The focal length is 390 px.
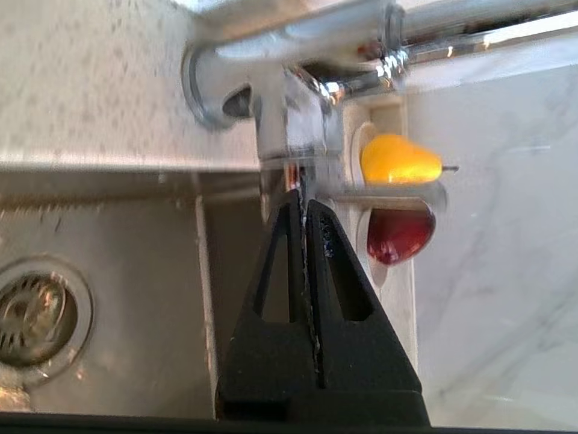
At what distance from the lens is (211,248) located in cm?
55.6

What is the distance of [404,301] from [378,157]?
21.3cm

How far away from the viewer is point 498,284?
52.5 cm

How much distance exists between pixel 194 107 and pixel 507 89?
0.450 meters

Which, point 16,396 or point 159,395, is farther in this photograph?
point 159,395

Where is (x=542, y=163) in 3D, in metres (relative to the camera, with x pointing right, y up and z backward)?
(0.311, 0.066, -0.503)

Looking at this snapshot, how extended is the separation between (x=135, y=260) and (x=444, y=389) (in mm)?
453

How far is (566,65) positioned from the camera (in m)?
0.491

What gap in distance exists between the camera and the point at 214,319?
1.830 ft

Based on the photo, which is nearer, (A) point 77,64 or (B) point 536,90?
(A) point 77,64

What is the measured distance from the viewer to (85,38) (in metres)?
0.171

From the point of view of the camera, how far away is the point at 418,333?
0.568m

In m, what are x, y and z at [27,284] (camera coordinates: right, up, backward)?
(-0.239, -0.062, -0.339)

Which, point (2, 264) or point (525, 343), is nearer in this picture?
point (2, 264)

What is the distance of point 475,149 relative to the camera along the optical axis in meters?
0.533

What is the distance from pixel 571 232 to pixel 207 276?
46.8 cm

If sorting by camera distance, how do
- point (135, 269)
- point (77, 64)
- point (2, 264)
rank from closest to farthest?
point (77, 64) < point (2, 264) < point (135, 269)

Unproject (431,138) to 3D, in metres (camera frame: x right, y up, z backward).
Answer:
(0.196, 0.108, -0.555)

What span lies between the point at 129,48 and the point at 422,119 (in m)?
0.455

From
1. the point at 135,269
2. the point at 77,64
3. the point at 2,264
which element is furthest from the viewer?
the point at 135,269

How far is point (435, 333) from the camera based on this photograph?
55.9 centimetres

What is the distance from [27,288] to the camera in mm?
339

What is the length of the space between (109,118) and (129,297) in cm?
31.6
